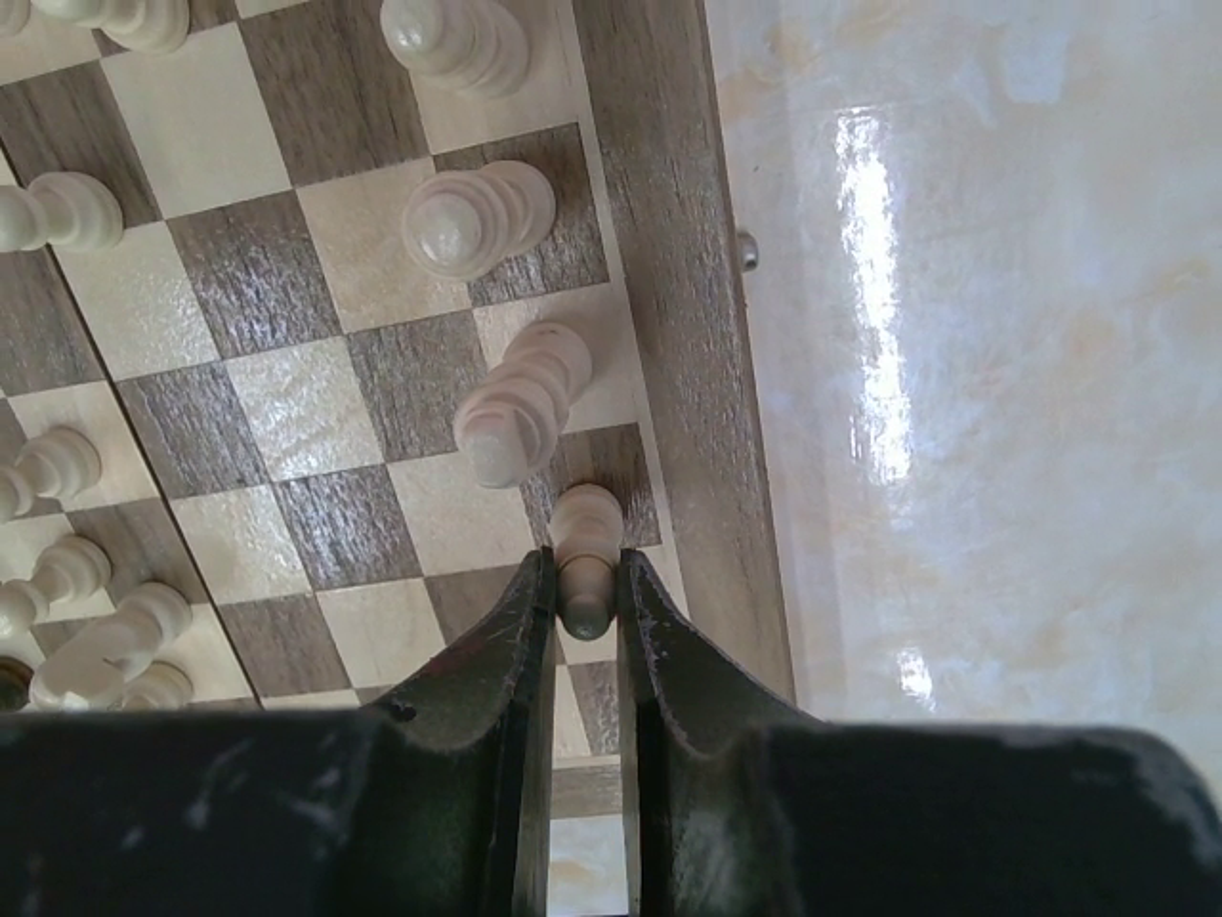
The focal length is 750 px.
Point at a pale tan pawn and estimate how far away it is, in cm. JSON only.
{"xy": [69, 211], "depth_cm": 14.4}
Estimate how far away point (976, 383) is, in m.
0.179
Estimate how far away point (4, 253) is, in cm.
16.2
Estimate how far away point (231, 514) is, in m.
0.182
